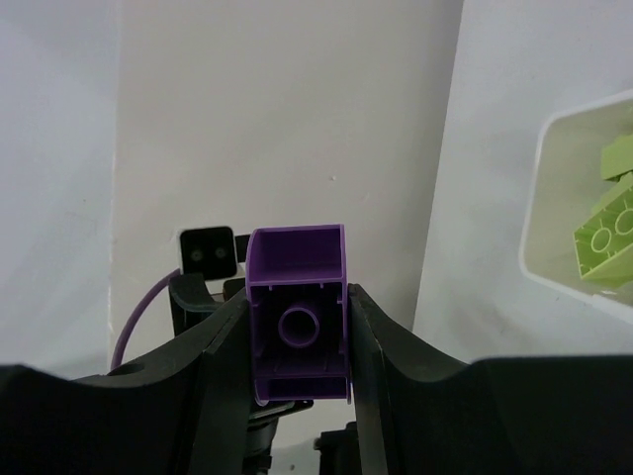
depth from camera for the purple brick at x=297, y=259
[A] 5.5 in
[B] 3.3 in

[A] 5.5 in

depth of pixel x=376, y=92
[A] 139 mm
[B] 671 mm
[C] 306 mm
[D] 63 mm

[B] 671 mm

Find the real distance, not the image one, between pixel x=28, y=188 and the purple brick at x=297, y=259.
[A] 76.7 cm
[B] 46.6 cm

[A] 76.7 cm

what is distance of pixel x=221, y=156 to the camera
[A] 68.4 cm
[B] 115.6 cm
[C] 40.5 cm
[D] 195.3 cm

[A] 68.4 cm

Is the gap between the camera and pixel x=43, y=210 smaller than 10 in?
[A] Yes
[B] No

[B] No

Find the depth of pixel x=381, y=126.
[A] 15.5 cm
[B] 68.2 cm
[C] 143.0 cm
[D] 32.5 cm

[B] 68.2 cm

